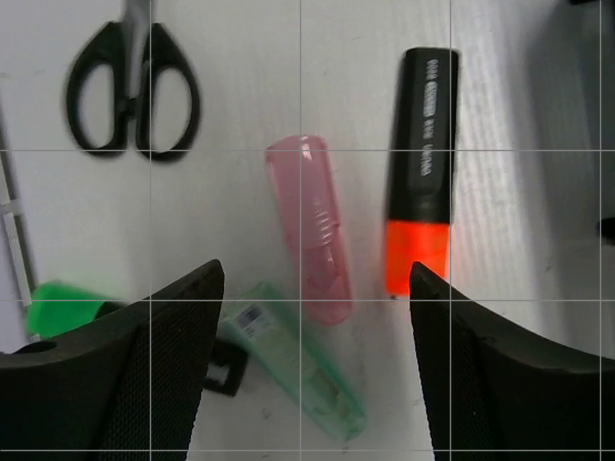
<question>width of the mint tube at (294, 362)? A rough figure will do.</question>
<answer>25mm</answer>
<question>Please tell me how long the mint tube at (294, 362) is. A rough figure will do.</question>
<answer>88mm</answer>
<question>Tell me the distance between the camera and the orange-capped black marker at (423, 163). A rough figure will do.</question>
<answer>180mm</answer>
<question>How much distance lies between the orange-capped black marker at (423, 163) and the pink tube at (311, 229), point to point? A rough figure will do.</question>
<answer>56mm</answer>
